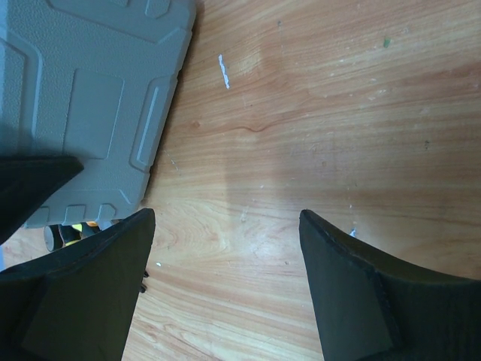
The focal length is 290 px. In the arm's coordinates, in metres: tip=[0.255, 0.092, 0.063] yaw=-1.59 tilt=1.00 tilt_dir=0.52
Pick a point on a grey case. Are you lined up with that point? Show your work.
Grey case: at (91, 67)
Spot straight below the gripper: (279, 204)
Error right in the image ~ -0.098 m
Error up in the image ~ 0.089 m
Image right, in the arm's axes = (cos(yaw), sin(yaw)) = (cos(-1.59), sin(-1.59)) = (-0.019, -1.000)
Image up, in the arm's axes = (-sin(yaw), cos(yaw)) = (1.000, -0.019)
Move = error right * image right + error up * image up = -0.098 * (-0.019, -1.000) + 0.089 * (1.000, -0.019) = (0.091, 0.096) m
Goal = tip + move = (0.255, 0.092) + (0.091, 0.096) = (0.346, 0.188) m
Length of the move = sqrt(0.091**2 + 0.096**2) = 0.132 m
Lined up (within 0.02 m)? 0.132 >= 0.02, so no
